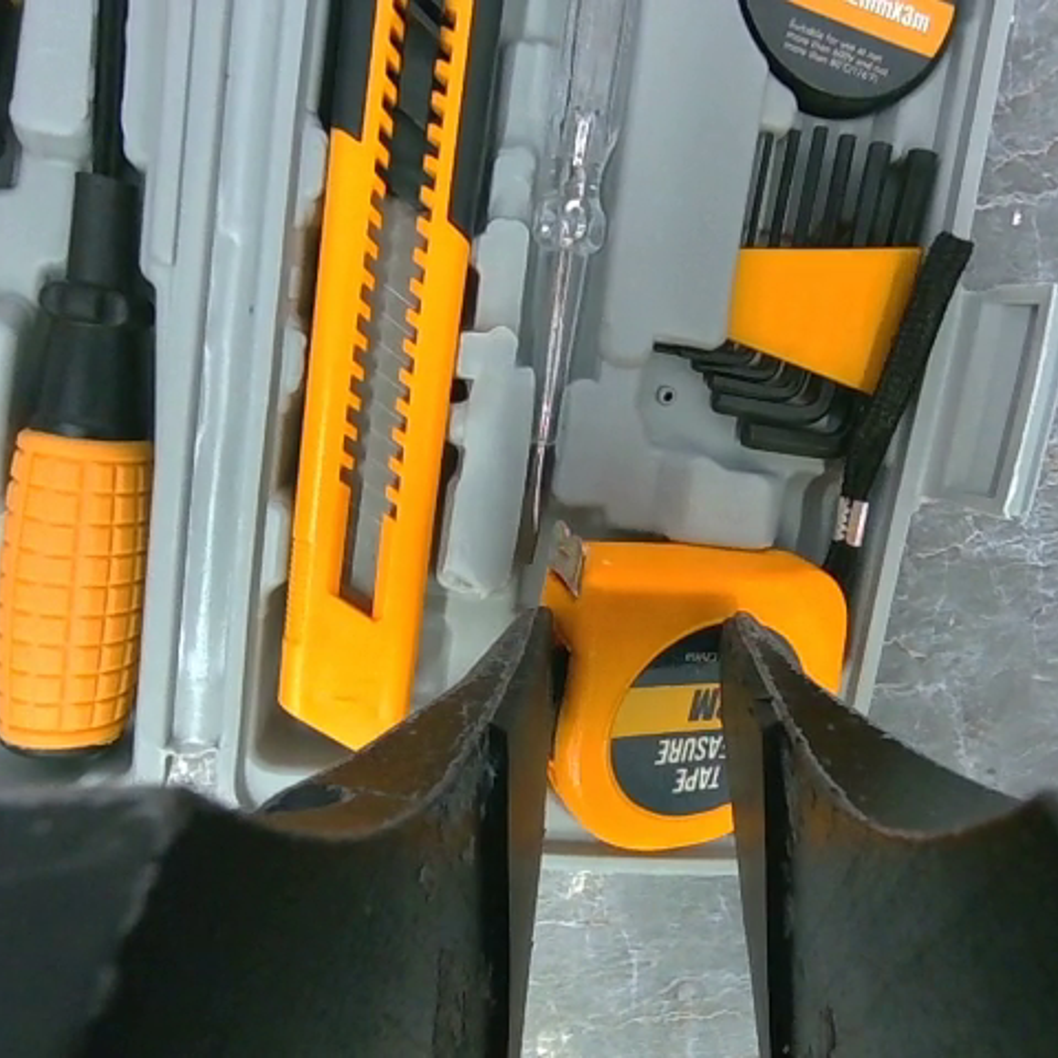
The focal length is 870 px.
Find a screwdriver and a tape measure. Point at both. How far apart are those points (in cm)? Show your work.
Screwdriver: at (82, 468), depth ≈ 13.6 cm
Tape measure: at (640, 776), depth ≈ 14.7 cm
Offset across the image ≈ 10.3 cm
Depth offset = 14.7 - 13.6 = 1.1 cm
Straight-line distance = √(offset across the image² + depth offset²) = √(10.3² + 1.1²) = 10.4 cm
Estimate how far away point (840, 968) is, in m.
0.062
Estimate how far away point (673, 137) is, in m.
0.146
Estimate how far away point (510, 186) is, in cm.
14.4
